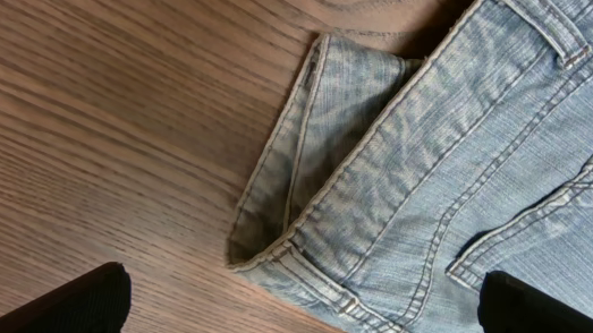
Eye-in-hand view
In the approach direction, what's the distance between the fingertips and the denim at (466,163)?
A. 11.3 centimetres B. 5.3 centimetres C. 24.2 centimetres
A
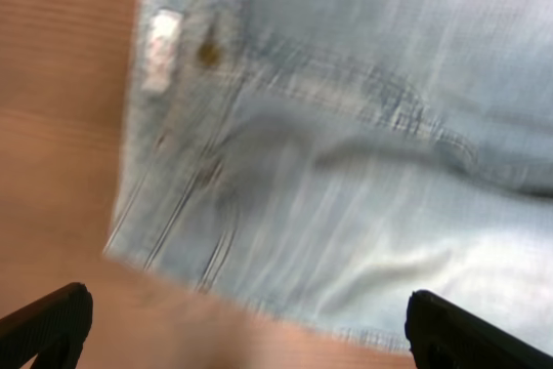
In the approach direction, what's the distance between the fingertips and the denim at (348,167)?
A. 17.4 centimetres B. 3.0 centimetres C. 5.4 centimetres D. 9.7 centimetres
A
